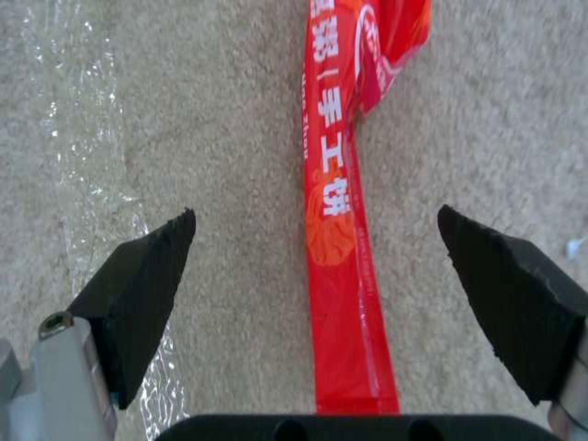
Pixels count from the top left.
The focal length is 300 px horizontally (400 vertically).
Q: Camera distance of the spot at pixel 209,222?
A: About 16.5 cm.
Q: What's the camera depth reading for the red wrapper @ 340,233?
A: About 14.2 cm.
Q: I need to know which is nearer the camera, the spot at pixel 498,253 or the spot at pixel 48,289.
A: The spot at pixel 498,253.
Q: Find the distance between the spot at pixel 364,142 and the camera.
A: About 17.6 cm.
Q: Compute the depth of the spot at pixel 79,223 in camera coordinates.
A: About 15.8 cm.
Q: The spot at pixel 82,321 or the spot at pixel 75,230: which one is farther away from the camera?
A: The spot at pixel 75,230.
